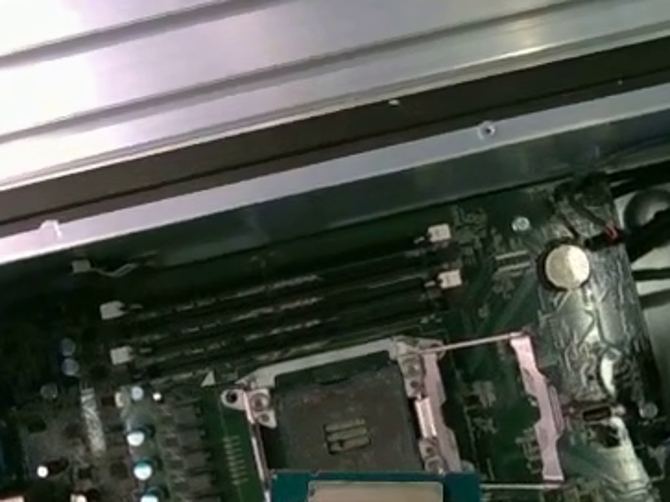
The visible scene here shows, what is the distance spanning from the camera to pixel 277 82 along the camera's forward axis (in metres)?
0.37

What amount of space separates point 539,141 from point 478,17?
0.19 metres

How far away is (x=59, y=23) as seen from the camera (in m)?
0.37

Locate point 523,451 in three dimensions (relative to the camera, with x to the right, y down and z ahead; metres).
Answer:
(0.085, 0.090, 0.325)

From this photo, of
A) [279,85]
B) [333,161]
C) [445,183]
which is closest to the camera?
[333,161]

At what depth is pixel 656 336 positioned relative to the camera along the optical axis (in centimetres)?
34.3

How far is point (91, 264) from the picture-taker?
0.980 feet

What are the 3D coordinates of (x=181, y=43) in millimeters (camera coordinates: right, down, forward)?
(-76, -103, 370)

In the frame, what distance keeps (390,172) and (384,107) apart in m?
0.02

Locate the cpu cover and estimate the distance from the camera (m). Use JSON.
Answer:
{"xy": [541, 410], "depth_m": 0.324}

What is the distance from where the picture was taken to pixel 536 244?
13.19 inches

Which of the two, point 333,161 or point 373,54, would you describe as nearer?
point 333,161

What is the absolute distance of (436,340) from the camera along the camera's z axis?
328mm

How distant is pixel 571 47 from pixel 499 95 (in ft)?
0.66

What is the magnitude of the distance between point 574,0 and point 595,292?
0.15m

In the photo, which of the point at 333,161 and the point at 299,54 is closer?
the point at 333,161

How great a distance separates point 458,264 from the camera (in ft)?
1.09

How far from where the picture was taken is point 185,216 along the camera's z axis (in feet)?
0.61
